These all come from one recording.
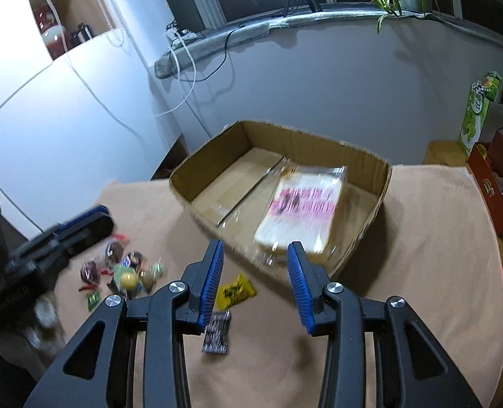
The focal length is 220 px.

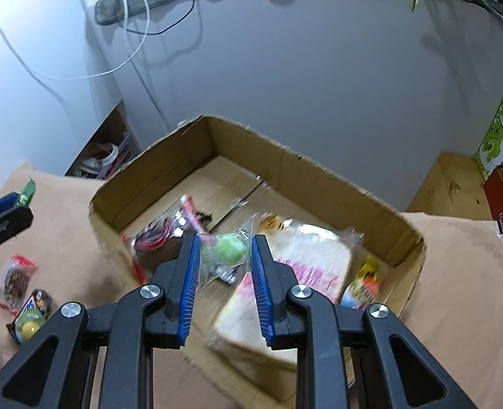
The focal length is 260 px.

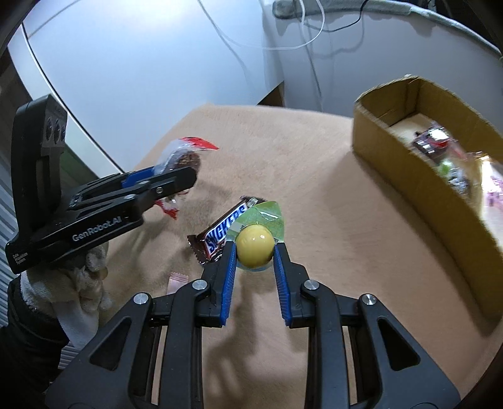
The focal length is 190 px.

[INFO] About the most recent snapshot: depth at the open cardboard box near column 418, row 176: 108 mm
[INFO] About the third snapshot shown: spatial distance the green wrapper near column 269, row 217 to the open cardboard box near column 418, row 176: 122 mm
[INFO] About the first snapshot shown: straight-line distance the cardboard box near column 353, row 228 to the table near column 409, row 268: 86 mm
